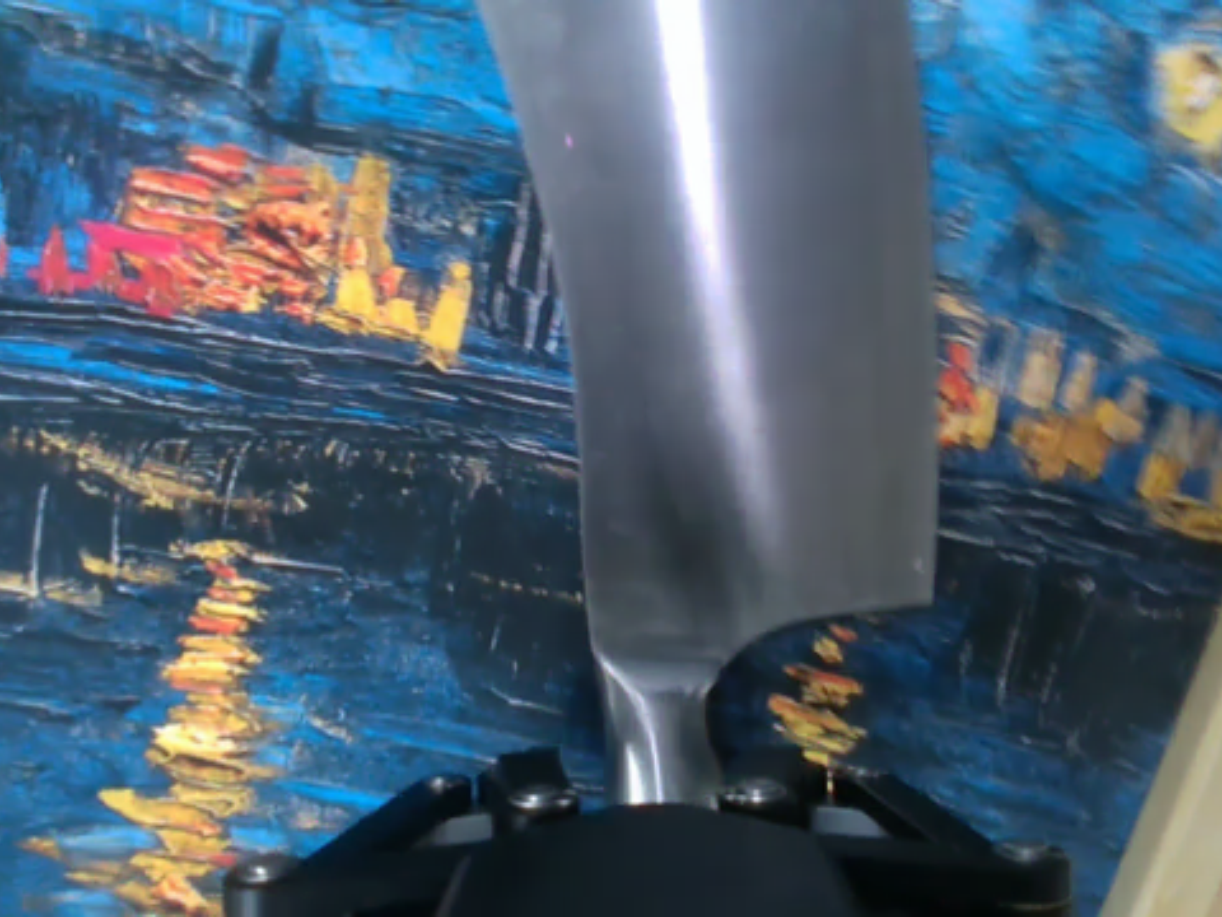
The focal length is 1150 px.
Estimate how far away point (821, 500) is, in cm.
25.9
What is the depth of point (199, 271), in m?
0.231
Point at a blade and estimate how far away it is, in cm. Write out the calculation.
Location: (719, 113)
Opposite edges: (576, 403), (932, 344)
Apparent size = √((932 − 576)² + (403 − 344)²) = 361 px
Actual size ≈ 8.0 cm
Distance from the camera = focal length × actual size ÷ apparent size = 1150 × 8.0 ÷ 361 = 25.5 cm
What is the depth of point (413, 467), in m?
0.249
